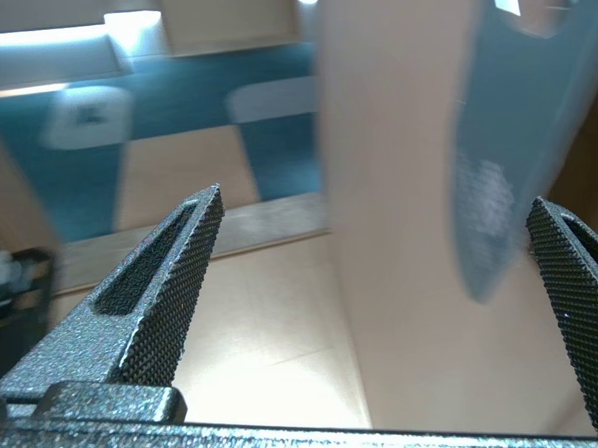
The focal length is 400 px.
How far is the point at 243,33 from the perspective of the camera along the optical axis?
9.796 ft

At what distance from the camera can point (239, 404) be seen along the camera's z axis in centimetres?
105.2

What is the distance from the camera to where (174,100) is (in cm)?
239.2

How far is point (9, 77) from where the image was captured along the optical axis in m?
2.585

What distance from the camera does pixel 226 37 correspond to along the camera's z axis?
2.969 meters

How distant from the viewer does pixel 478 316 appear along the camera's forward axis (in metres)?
0.299

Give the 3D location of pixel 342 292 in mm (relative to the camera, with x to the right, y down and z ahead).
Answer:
(134, 213, 1234)

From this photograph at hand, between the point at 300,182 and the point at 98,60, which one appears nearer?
the point at 300,182

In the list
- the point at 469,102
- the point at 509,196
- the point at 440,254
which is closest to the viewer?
the point at 509,196

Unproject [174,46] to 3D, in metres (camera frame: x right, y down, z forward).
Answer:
(-0.860, -1.235, 2.906)

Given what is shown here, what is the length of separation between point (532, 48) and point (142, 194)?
1776 millimetres

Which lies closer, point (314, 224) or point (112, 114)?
point (314, 224)

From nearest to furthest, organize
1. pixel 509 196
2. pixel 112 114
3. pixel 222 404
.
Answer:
pixel 509 196 → pixel 222 404 → pixel 112 114

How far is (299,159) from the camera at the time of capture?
6.020ft

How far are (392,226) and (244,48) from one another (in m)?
2.802

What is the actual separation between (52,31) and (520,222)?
3.047 meters

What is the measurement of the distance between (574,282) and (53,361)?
10.7 centimetres

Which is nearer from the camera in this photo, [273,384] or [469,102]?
[469,102]

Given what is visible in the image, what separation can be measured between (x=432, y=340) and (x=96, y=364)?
1.316 ft

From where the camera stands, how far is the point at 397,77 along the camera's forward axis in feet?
1.399

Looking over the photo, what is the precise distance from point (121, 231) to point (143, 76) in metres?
1.504

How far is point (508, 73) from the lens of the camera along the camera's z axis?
140 mm

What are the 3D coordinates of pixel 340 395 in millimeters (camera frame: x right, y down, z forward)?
(108, 446, 1035)
